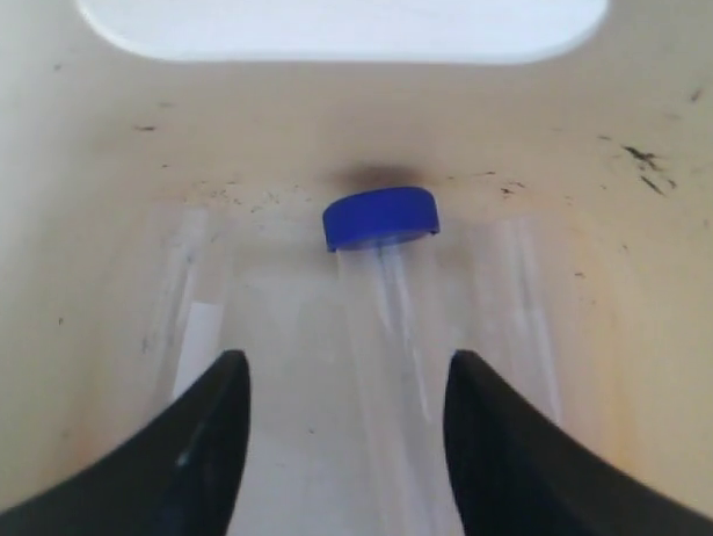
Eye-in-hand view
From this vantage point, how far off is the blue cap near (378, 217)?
The depth is 16.9 centimeters.
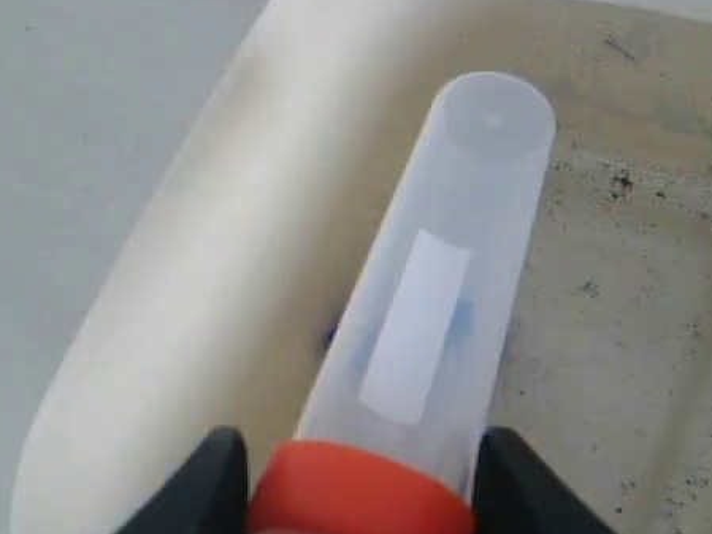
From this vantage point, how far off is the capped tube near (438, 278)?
The depth is 13.8 centimeters.
